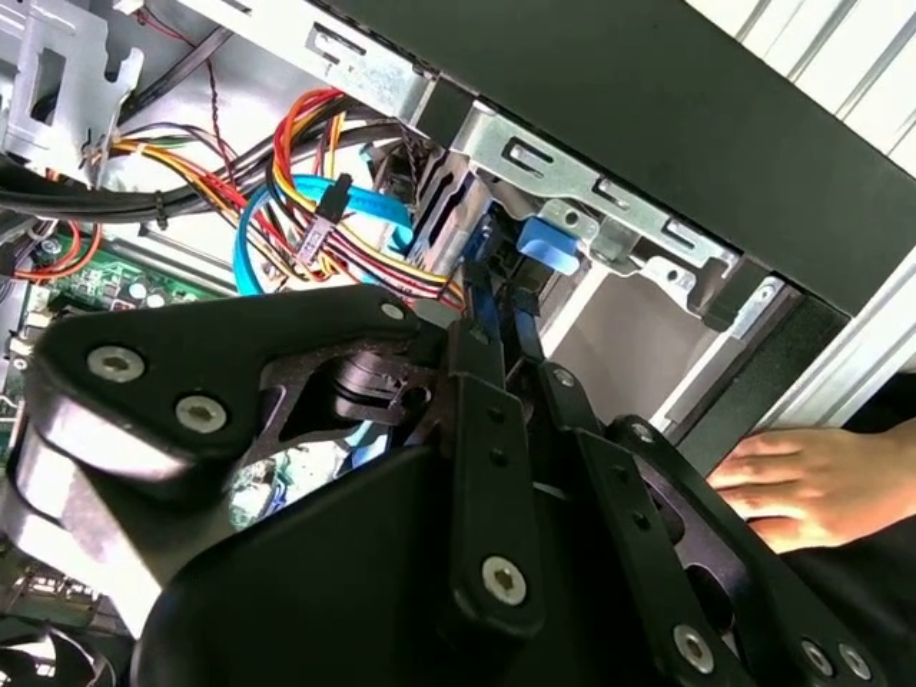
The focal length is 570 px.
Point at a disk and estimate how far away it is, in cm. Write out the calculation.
Location: (544, 242)
Edge pixels: (520, 230), (578, 262)
Apparent size = √((578 - 520)² + (262 - 230)²) = 66 px
Physical size ≈ 1.8 cm
Depth = focal length · physical size / apparent size = 570 · 1.8 / 66 = 15.5 cm
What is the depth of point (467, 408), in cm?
9.1
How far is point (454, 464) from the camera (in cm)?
7.9
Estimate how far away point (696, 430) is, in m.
0.172
